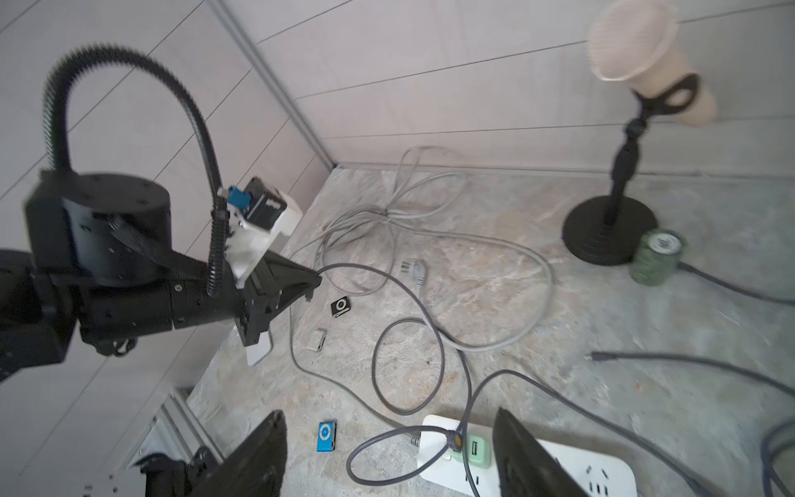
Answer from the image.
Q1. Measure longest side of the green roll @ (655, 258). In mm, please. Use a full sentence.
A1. In the real world, the longest dimension of the green roll @ (655, 258) is about 72 mm.

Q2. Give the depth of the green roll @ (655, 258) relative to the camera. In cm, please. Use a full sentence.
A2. From the viewpoint of this photo, the green roll @ (655, 258) is 33.4 cm away.

